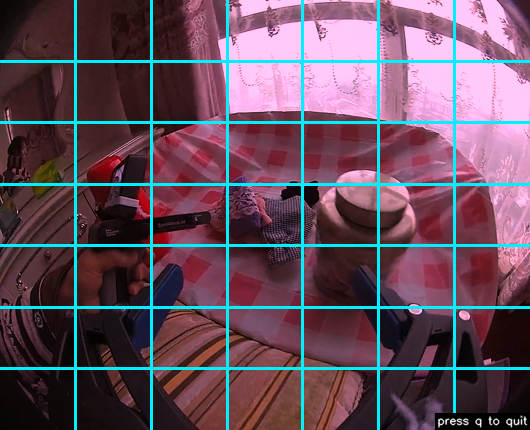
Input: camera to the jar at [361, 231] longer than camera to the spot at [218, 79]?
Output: no
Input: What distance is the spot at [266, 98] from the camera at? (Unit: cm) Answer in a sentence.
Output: From the lens, the spot at [266, 98] is about 73.0 centimetres away.
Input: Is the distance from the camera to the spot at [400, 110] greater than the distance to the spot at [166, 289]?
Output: yes
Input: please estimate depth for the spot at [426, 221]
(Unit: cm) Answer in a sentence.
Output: From the viewpoint of this photo, the spot at [426, 221] is 33.7 centimetres away.
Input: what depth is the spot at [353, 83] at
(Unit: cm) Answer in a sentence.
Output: In camera coordinates, the spot at [353, 83] has a depth of 53.2 centimetres.
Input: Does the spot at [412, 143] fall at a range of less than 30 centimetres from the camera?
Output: no
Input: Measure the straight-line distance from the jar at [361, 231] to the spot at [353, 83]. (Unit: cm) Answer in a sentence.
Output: Measured point to point, the jar at [361, 231] and the spot at [353, 83] are 56.5 centimetres apart.
